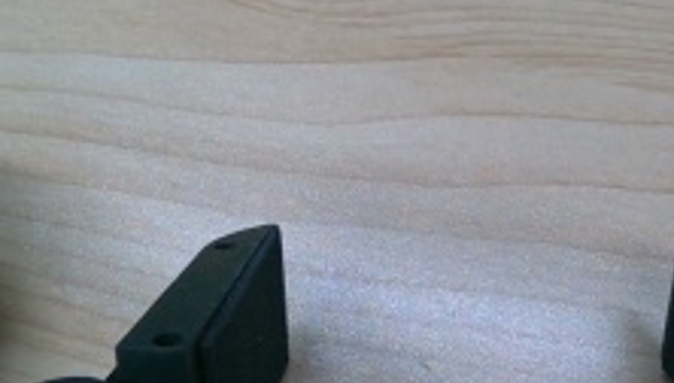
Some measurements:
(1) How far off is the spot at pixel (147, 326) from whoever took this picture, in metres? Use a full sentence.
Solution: The range from the camera to the spot at pixel (147, 326) is 0.070 metres.
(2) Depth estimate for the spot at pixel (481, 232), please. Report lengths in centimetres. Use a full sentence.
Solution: In this image, the depth of the spot at pixel (481, 232) is roughly 11.8 centimetres.
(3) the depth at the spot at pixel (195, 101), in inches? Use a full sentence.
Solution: Seen from the camera, the spot at pixel (195, 101) lies at a depth of 5.5 inches.
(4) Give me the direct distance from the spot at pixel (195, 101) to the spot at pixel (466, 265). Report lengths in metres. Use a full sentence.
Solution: As the crow flies, the spot at pixel (195, 101) to the spot at pixel (466, 265) is 0.065 metres.
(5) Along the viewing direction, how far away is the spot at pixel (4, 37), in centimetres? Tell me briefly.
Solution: The spot at pixel (4, 37) sits 15.5 centimetres from the camera.
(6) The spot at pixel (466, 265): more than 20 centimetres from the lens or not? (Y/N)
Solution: N
